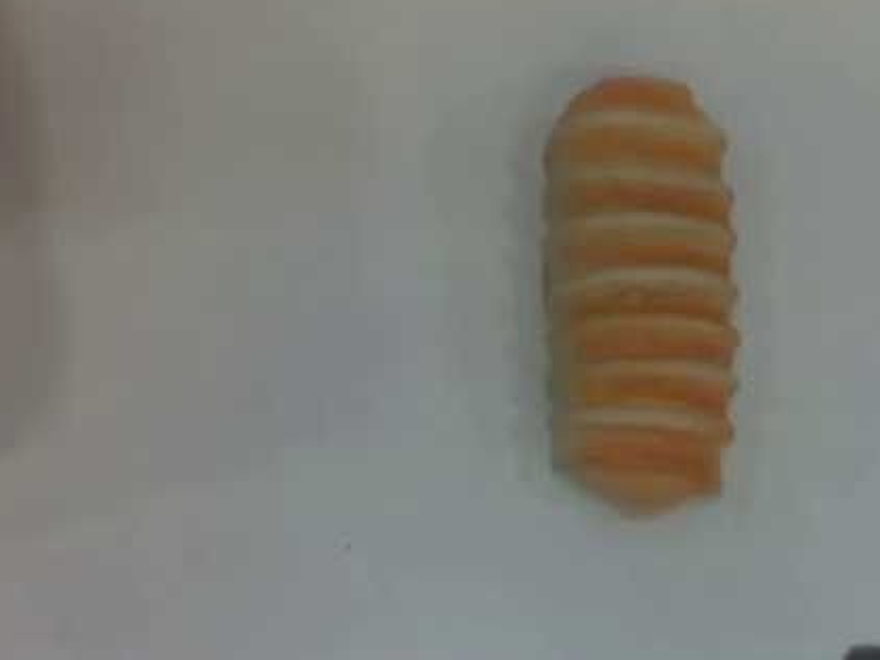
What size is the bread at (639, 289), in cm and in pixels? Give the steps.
Actual span ≈ 14.8 cm
Edge pixels: (631, 78), (649, 512)
Span in the image = √((649 - 631)² + (512 - 78)²) = 434 px
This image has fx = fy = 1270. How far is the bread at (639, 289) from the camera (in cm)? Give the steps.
Distance from the camera = focal length · actual span / span in the image = 1270 · 14.8 / 434 = 43.3 cm
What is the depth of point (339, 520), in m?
0.43
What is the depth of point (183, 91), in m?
0.46
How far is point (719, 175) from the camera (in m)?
0.43
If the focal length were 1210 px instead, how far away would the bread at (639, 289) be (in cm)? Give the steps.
Distance from the camera = focal length · actual span / span in the image = 1210 · 14.8 / 434 = 41.3 cm
